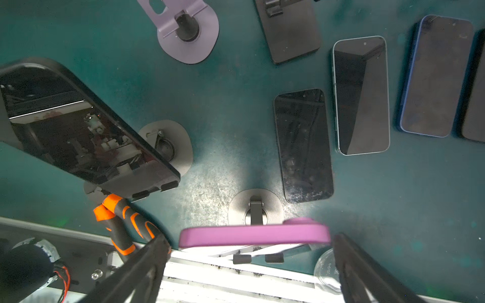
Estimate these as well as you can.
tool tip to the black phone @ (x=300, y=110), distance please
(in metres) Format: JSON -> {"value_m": 0.190}
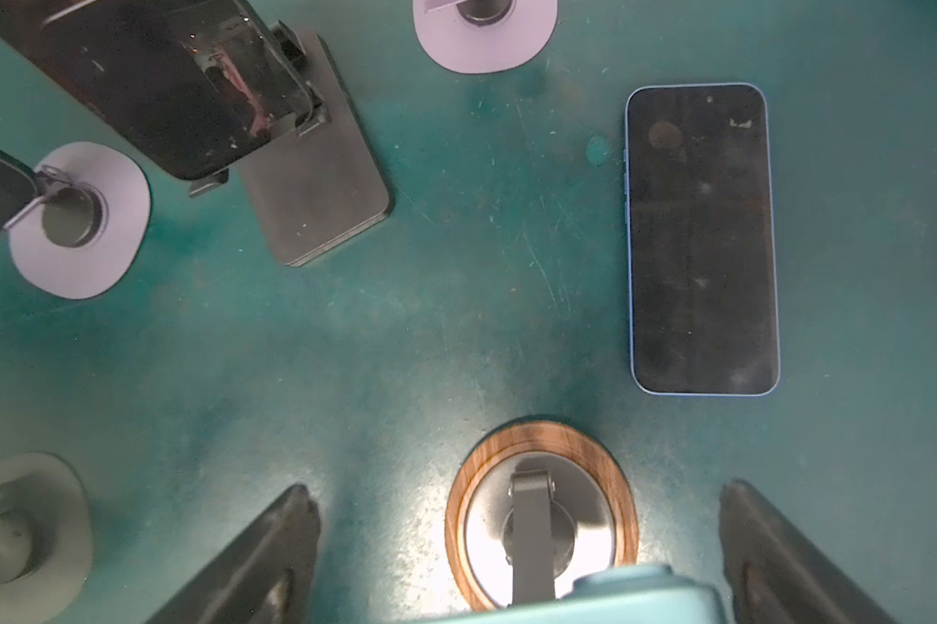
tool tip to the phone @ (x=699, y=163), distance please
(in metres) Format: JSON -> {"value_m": 0.198}
